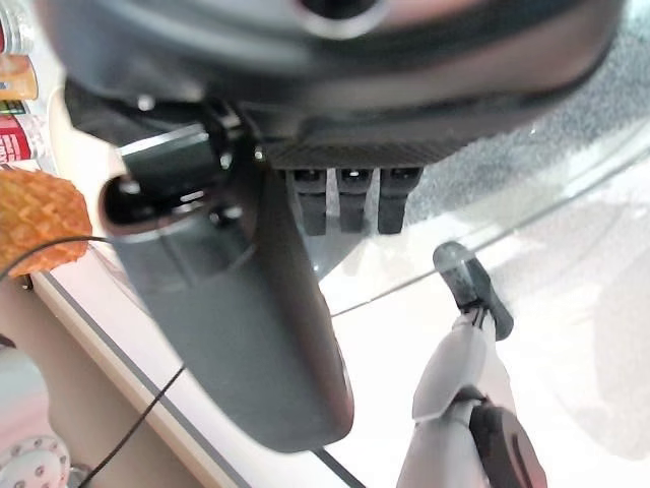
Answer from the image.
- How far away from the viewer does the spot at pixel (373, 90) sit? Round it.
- 5 cm or so.
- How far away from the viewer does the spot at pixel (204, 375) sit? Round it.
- 6 cm or so.
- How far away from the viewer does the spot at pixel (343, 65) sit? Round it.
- 4 cm or so.
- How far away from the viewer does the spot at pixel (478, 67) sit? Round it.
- 5 cm or so.
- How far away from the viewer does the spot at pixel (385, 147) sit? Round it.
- 7 cm or so.
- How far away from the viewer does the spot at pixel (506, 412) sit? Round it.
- 27 cm or so.
